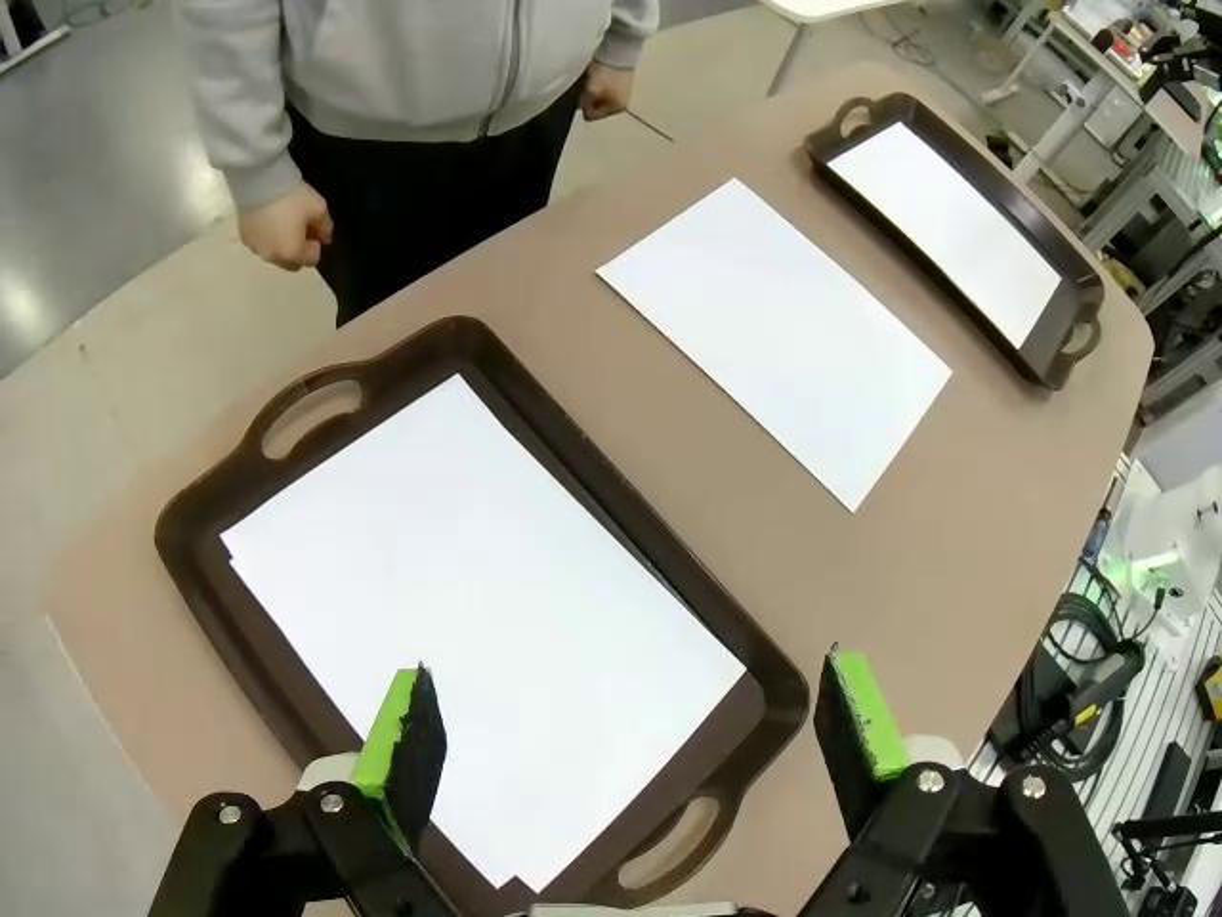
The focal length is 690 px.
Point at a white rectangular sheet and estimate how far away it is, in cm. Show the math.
Position in the image: (760, 310)
Opposite edges: (669, 222), (902, 442)
Apparent size = √((902 - 669)² + (442 - 222)²) = 320 px
Physical size ≈ 29.3 cm
Distance = focal length · physical size / apparent size = 690 · 29.3 / 320 = 63.2 cm
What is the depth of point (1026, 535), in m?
0.569
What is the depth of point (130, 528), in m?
0.410
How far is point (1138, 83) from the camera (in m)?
1.309
